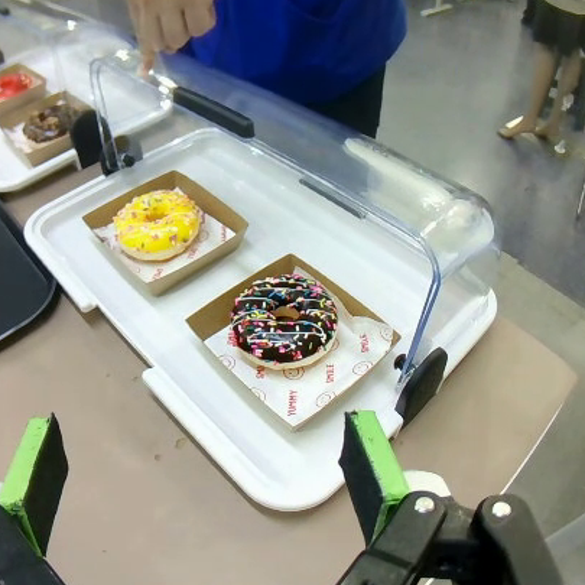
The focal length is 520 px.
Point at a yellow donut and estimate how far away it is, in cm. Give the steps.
Location: (156, 227)
Endpoints: (114, 226), (200, 226)
Apparent size = 200 − 114 = 86 px
True size ≈ 9.3 cm
Depth = focal length × true size ÷ apparent size = 520 × 9.3 ÷ 86 = 56.2 cm
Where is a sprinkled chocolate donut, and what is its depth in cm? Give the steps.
Location: (285, 315)
Endpoints: (231, 330), (335, 314)
Apparent size = √((335 − 231)² + (330 − 314)²) = 105 px
True size ≈ 9.1 cm
Depth = focal length × true size ÷ apparent size = 520 × 9.1 ÷ 105 = 45.1 cm
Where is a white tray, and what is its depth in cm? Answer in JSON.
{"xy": [288, 470], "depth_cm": 38.2}
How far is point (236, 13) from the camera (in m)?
0.710
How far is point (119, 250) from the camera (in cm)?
55.0
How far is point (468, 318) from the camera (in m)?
0.403
